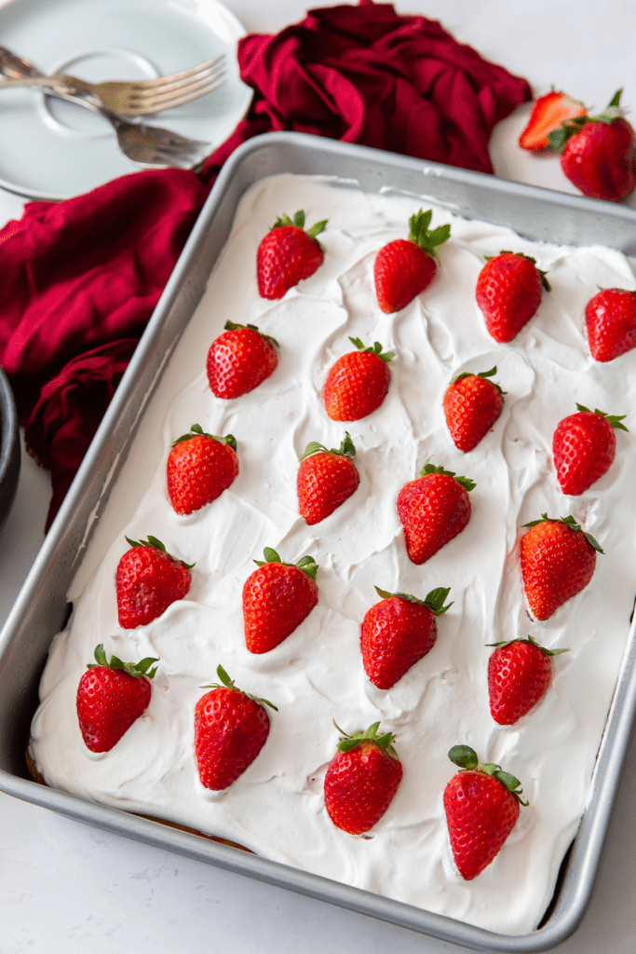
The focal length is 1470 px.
- Along the viewing direction, how far away is the strawberry near (479, 810)?
(A) 128 centimeters
(B) 266 centimeters
(C) 61 centimeters
(D) 29 centimeters
- (C)
- How much farther away does the surface at (200, 69) sit than the strawberry green leaf near (528, 641)?
(A) 4 centimeters
(B) 18 centimeters
(C) 9 centimeters
- (B)
- Find out if the surface at (447, 656) is farther than 100 centimeters from the camera
(A) No
(B) Yes
- (A)
- In three-dimensional space, how far apart are the strawberry green leaf near (528, 641) and the surface at (447, 656)?
(A) 4 centimeters
(B) 2 centimeters
- (A)
- distance the surface at (64, 251) and the strawberry near (479, 810)
(A) 24 centimeters
(B) 36 centimeters
(C) 17 centimeters
- (B)
- Camera-to-surface at (150, 281) range?
(A) 77 centimeters
(B) 168 centimeters
(C) 370 centimeters
- (A)
- Work out how far the surface at (64, 251) is from the camera's viewpoint.
(A) 244 centimeters
(B) 77 centimeters
(C) 137 centimeters
- (B)
